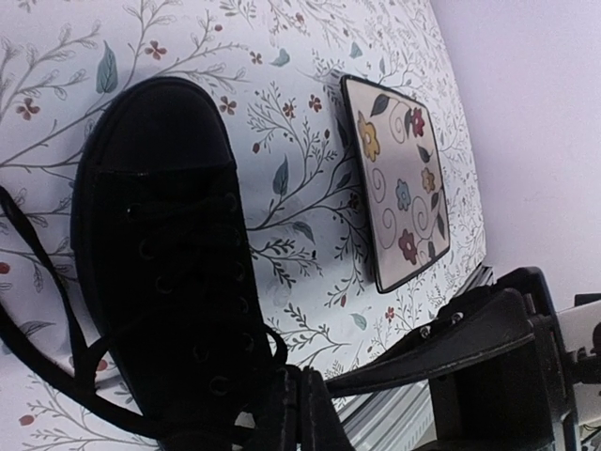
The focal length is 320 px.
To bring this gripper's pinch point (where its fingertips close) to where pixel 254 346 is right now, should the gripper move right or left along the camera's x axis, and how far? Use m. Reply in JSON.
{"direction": "left", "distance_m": 0.019}

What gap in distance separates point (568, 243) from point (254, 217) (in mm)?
728

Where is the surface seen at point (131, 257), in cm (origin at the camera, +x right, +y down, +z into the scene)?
(-7.0, 1.6, 12.3)

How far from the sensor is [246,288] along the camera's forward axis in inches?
5.75

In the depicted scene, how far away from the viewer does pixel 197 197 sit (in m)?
0.14

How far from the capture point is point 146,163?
0.13 metres

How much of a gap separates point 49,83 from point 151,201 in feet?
0.31

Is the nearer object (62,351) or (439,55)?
(62,351)

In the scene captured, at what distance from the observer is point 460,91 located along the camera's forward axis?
663mm

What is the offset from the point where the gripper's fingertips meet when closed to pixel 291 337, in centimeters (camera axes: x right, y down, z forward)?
(-0.5, 3.4, 13.3)

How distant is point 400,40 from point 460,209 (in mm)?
308

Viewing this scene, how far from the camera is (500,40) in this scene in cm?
57.0

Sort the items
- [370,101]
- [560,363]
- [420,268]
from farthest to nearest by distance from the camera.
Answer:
[420,268], [370,101], [560,363]

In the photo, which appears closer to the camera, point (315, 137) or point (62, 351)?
point (62, 351)

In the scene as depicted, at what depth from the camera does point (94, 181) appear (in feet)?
0.38

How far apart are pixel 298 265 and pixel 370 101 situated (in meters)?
0.19

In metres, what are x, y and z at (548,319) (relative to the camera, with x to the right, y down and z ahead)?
(0.101, 0.040, 0.098)

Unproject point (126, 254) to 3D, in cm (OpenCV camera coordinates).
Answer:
(-7.2, 1.4, 12.2)

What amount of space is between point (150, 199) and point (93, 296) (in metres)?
0.05

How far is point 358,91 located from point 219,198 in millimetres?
211

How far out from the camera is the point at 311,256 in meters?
0.25

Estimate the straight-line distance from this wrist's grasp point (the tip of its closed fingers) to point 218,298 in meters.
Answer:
0.06

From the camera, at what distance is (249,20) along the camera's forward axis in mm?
223

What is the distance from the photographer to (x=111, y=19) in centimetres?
14.6

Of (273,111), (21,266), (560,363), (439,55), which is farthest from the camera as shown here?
(439,55)

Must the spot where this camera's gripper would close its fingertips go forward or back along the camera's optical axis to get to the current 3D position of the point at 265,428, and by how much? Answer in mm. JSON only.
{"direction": "back", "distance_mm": 32}

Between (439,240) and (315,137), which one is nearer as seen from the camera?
(315,137)
